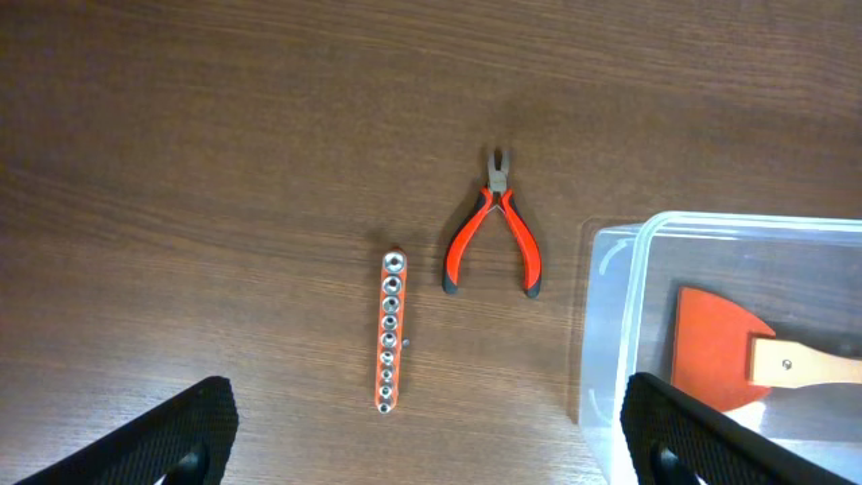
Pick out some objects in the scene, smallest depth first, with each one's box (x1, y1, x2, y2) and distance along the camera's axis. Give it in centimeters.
- orange socket holder strip: [374, 249, 407, 414], 31.5 cm
- red pliers: [443, 151, 541, 298], 32.5 cm
- red scraper: [672, 287, 862, 412], 32.7 cm
- clear plastic bin: [579, 213, 862, 484], 33.8 cm

